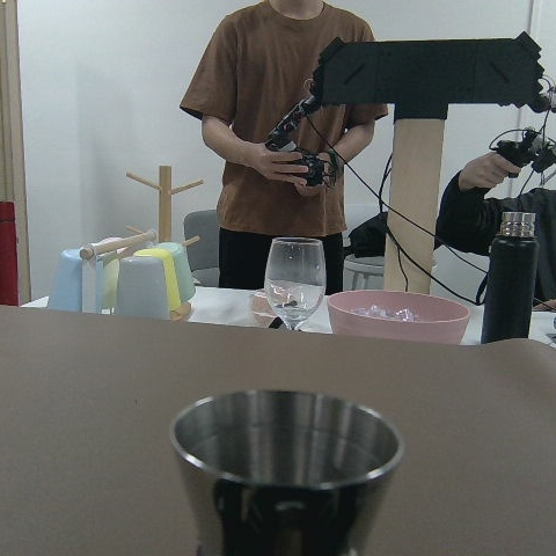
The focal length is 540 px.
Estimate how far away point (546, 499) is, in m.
0.29
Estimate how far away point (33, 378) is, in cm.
44.5
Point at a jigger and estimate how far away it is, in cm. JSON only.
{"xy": [287, 469], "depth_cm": 13.3}
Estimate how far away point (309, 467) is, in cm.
13.1
